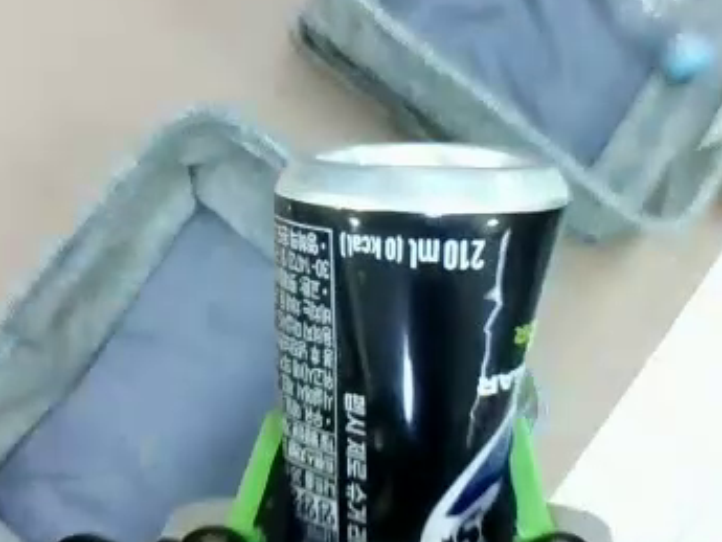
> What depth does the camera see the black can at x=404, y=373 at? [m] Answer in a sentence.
The camera is 0.116 meters from the black can at x=404, y=373.
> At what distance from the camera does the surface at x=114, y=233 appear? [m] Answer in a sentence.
I'd estimate 0.342 meters.
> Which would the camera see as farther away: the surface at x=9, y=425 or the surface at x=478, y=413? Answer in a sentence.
The surface at x=9, y=425 is the farther one.
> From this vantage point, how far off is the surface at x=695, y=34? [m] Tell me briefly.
Maybe 0.439 meters.
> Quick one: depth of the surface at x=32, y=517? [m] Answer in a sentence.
Its depth is about 0.396 meters.
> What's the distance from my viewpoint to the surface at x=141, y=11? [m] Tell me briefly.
Somewhere near 0.421 meters.
